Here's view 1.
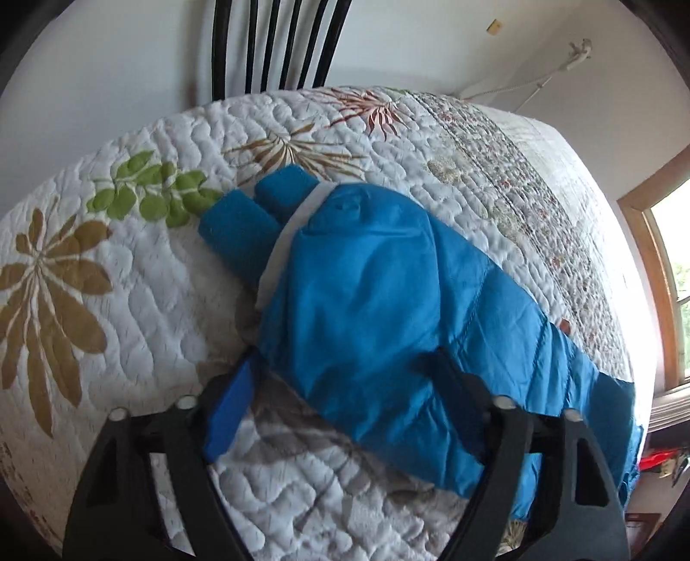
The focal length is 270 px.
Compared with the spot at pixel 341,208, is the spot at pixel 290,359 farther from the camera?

no

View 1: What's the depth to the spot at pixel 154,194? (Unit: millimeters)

Close to 119 mm.

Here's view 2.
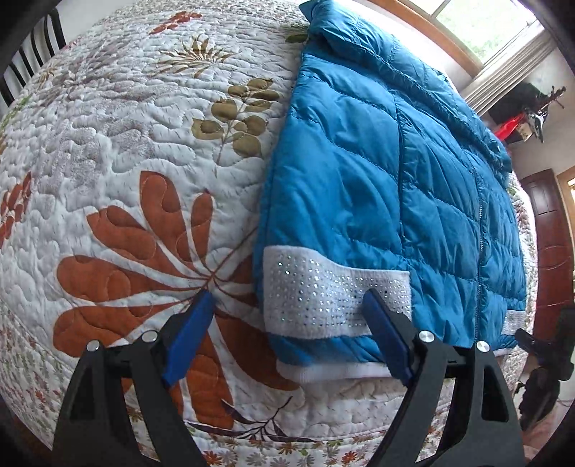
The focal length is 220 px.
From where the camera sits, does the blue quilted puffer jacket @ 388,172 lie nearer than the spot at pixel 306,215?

no

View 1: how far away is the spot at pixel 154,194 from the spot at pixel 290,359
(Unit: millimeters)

Around 124 mm.

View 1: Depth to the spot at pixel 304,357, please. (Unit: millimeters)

That's 96 mm.

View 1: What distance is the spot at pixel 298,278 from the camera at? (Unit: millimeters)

Somewhere near 99 mm.

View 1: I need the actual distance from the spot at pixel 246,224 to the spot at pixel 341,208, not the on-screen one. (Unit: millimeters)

About 45 mm, straight-line.

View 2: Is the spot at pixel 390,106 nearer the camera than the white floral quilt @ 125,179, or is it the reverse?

I'd say the white floral quilt @ 125,179.

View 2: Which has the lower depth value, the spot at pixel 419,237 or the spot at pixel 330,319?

I'd say the spot at pixel 330,319.

